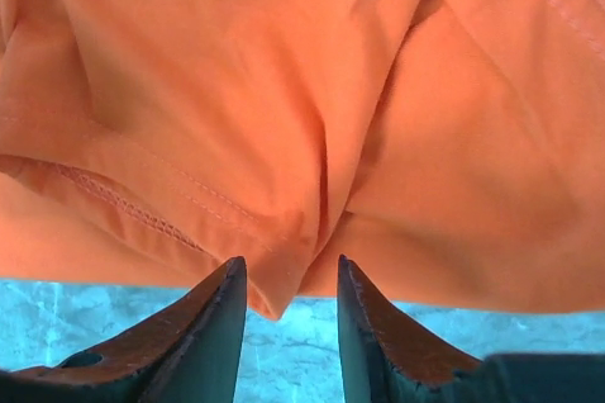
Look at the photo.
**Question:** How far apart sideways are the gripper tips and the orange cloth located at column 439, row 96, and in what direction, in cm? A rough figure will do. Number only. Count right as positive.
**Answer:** 4

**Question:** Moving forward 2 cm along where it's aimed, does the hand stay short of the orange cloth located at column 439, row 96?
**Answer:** yes

